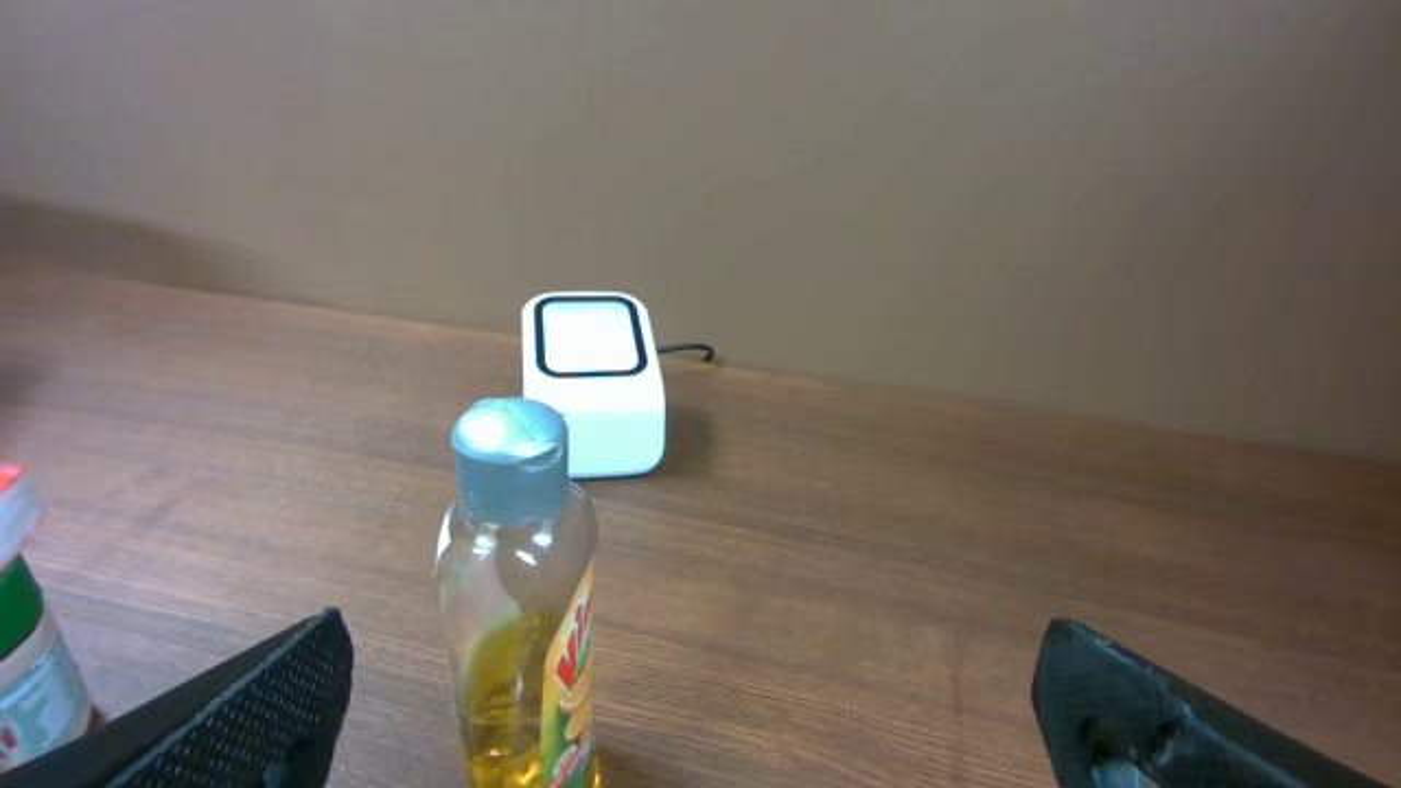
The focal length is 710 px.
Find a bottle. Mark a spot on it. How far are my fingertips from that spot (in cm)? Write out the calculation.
Where the fingertips would meet: pixel (692, 652), depth: about 9.5 cm
Bottle: pixel (522, 528), depth: about 19.5 cm
Ahead = object depth - fingertip depth = 19.5 - 9.5 = 10.0 cm
Right of the fingertips: about -4.7 cm
Down from the fingertips: about 0.3 cm
Distance = sqrt(ahead^2 + right^2 + down^2) = sqrt(10.0^2 + (-4.7)^2 + 0.3^2) = 11.1 cm
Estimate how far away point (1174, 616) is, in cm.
37.8
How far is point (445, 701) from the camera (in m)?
0.302
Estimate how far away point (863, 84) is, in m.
0.526
